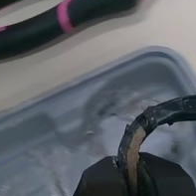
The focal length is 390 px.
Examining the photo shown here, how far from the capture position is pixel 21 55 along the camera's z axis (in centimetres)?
21.3

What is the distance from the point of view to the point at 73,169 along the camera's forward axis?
0.159 metres

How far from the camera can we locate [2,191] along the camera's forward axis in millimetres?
163

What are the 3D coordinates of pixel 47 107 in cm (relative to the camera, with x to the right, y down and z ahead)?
(-2.2, 0.4, 16.4)

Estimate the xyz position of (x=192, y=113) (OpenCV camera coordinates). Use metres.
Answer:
(0.023, 0.004, 0.095)

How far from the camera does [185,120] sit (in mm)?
97

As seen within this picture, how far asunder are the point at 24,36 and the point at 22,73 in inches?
0.76

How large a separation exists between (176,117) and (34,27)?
123mm

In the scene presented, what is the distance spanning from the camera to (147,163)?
0.280 feet

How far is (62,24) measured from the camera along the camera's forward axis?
0.199 m

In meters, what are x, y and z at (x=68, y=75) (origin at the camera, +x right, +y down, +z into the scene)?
(-0.015, -0.011, 0.197)

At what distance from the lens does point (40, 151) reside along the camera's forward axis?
0.168m

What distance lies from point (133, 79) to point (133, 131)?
7.5cm

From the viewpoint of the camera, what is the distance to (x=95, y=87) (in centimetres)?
16.5

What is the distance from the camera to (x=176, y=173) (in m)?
0.080
